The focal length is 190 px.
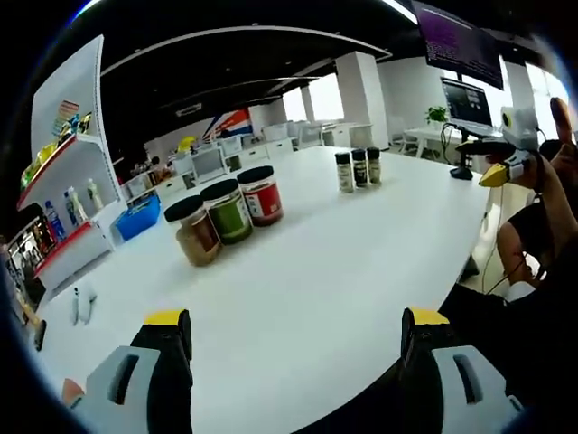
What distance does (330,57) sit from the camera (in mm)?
3471

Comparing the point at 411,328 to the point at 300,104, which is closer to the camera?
the point at 411,328

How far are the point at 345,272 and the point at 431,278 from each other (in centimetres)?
13.2

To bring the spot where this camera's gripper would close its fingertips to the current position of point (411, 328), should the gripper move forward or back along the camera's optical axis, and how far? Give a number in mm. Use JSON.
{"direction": "back", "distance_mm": 53}

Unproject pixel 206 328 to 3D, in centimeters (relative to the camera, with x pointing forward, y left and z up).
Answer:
(21.5, 12.5, -15.1)

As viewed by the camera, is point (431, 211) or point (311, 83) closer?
point (431, 211)

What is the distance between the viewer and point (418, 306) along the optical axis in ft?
0.601

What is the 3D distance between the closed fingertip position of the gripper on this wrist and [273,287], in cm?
15.7

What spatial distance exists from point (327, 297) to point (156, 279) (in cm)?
36.1

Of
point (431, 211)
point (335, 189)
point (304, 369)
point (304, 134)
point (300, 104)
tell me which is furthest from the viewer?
point (300, 104)

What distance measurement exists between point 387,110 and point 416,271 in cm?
548.0

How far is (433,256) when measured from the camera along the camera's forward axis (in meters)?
0.245

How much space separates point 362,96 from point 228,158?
3207 mm

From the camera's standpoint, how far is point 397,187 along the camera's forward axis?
487 millimetres

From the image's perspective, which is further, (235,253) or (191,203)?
(235,253)

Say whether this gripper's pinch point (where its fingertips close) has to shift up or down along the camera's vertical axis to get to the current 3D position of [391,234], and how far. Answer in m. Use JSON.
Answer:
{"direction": "up", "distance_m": 0.024}

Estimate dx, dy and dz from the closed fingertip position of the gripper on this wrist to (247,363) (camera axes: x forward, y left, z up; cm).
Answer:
(4.4, 5.2, -11.2)

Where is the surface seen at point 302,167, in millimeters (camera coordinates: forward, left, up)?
(860, -29, 242)

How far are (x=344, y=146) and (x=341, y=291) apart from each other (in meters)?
3.293

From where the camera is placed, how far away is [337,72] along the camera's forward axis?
12.869ft

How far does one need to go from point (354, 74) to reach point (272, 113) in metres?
4.093

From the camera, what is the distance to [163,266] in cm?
36.8

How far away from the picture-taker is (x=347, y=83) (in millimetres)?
3510

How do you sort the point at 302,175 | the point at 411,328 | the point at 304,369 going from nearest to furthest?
the point at 411,328
the point at 304,369
the point at 302,175

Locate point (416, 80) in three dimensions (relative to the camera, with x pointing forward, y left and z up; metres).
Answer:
(2.983, -2.931, 3.375)

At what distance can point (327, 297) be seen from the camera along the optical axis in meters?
0.237

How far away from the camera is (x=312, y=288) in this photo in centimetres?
25.5
